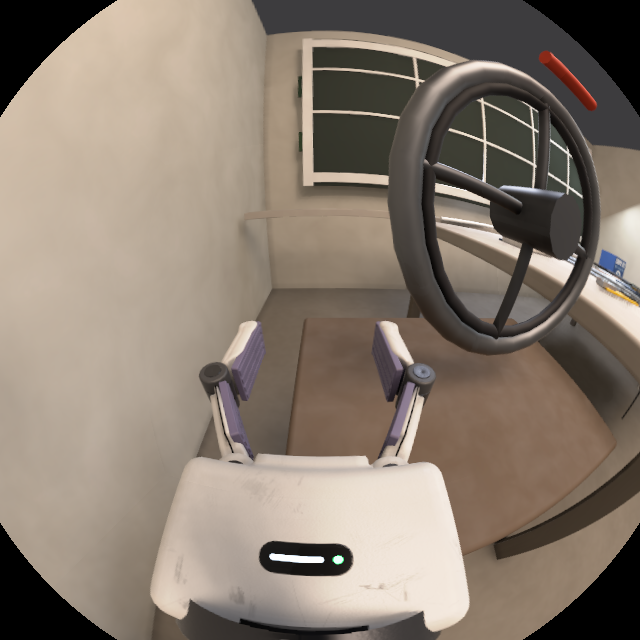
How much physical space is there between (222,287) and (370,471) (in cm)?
116.2

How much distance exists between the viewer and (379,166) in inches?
58.42

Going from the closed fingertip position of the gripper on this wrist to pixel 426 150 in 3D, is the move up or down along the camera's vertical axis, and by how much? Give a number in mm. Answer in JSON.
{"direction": "up", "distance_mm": 154}

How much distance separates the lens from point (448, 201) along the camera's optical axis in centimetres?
170.0

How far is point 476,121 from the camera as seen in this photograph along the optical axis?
1.136 metres

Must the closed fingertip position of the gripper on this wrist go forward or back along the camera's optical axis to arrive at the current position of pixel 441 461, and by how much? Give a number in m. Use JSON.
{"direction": "forward", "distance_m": 0.057}

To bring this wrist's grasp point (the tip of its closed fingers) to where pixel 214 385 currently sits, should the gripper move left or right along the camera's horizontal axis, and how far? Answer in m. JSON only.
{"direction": "left", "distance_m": 0.046}

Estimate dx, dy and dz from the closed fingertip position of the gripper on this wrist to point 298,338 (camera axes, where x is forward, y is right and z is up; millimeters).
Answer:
(1320, -137, -103)

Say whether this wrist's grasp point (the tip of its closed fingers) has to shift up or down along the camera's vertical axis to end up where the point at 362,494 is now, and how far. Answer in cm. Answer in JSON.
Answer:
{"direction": "down", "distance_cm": 2.5}

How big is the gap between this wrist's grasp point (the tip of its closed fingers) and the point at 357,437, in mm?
158

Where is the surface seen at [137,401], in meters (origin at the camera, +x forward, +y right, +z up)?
(0.461, -0.504, -0.225)

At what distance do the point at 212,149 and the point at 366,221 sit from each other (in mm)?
1418

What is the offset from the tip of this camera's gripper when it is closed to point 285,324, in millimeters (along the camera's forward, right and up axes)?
(1472, -243, -16)

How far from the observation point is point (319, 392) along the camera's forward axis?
29.5cm

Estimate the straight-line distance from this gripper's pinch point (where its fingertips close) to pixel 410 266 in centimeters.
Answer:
11.2

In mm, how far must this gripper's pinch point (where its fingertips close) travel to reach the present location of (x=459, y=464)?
217

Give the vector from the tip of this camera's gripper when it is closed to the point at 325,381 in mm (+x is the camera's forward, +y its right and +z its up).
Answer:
(177, 9, -71)

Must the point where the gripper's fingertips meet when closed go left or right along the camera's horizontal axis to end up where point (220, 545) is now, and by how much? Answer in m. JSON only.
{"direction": "left", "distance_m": 0.020}

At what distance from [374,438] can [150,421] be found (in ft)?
2.129

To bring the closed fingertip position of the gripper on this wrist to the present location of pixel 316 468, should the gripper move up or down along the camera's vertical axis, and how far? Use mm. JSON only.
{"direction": "down", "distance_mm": 23}
